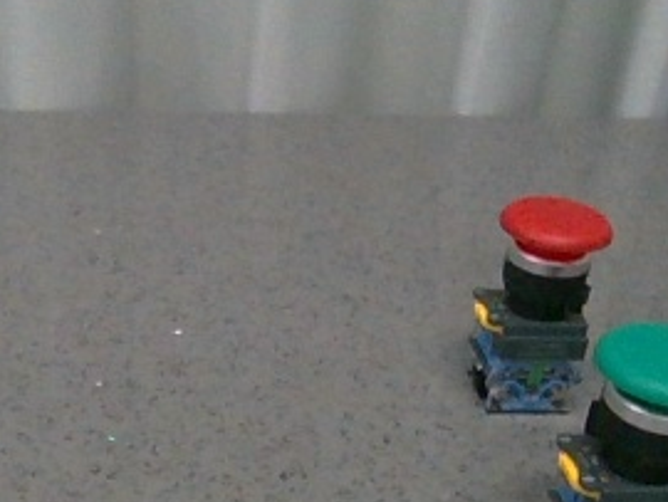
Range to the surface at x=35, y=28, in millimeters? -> That's 633 mm.
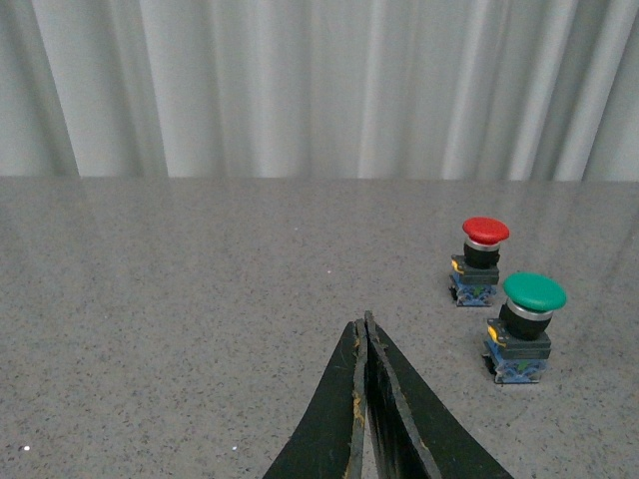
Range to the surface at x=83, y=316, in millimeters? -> That's 349 mm.
